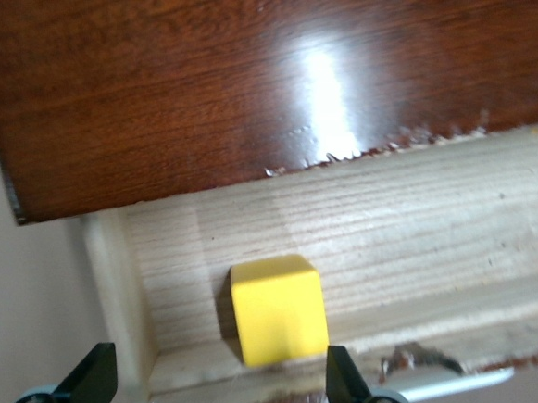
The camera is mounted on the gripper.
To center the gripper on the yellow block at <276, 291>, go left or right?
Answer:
right
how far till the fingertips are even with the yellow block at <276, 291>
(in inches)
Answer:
1.5
